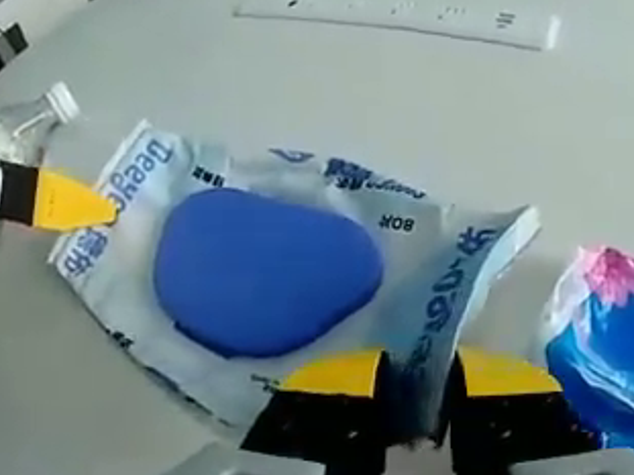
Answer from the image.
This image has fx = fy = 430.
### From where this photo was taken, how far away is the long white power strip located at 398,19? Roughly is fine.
The depth is 302 millimeters.

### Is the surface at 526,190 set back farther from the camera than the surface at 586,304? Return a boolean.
true

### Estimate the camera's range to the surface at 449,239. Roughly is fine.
About 157 millimeters.

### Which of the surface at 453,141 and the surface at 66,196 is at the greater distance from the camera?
The surface at 453,141, I'd say.

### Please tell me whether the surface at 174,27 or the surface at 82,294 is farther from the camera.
Probably the surface at 174,27.

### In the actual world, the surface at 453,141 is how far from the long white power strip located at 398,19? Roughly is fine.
Somewhere around 152 millimeters.

